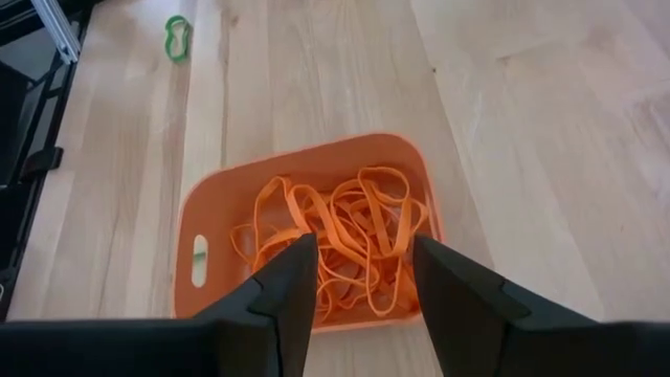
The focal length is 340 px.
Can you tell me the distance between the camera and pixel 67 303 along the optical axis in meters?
0.29

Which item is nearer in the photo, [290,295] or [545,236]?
[290,295]

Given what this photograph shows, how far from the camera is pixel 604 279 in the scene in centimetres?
18.3

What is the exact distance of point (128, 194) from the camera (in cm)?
32.3

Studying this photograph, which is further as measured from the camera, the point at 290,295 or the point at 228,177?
the point at 228,177

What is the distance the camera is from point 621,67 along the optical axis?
224mm

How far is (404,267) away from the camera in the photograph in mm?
181

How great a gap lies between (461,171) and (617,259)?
98 mm

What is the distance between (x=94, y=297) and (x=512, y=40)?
40.0 cm

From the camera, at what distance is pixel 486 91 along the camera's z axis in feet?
0.81

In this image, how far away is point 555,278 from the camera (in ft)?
0.62

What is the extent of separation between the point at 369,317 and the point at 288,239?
65mm

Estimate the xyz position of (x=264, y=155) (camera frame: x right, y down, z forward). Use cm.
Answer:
(-6.1, -2.9, 28.9)

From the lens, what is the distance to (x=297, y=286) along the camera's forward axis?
73mm

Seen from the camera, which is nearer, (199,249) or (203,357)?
(203,357)

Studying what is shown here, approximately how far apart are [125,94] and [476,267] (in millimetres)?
431

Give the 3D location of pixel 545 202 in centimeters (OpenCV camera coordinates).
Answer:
(12.9, 0.8, 20.7)

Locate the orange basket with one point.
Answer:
(315, 149)
